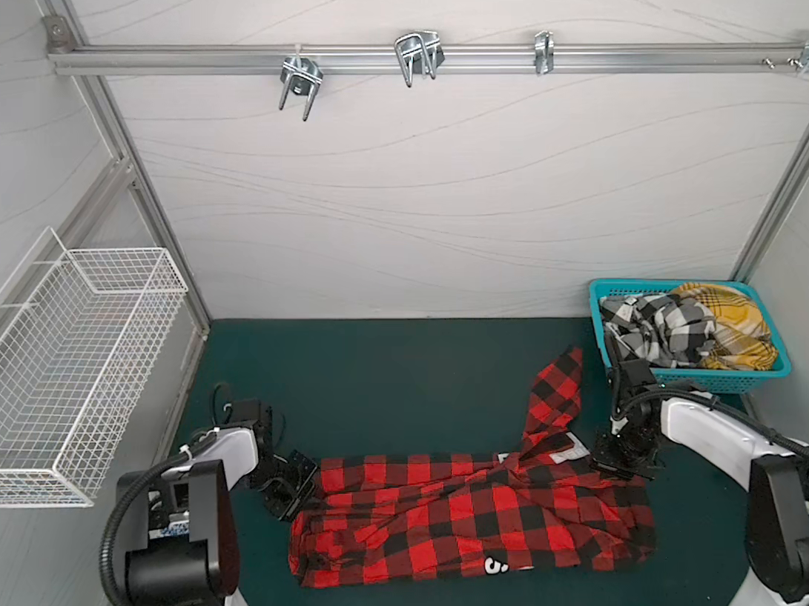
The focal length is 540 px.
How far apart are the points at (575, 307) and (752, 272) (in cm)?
37.1
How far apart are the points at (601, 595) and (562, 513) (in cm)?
13.9
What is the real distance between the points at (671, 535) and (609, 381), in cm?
30.6
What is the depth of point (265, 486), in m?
0.77
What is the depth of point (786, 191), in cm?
101.4
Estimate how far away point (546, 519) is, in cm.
90.2
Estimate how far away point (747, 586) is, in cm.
58.2
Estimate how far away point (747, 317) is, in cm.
108.0
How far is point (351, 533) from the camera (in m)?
0.91
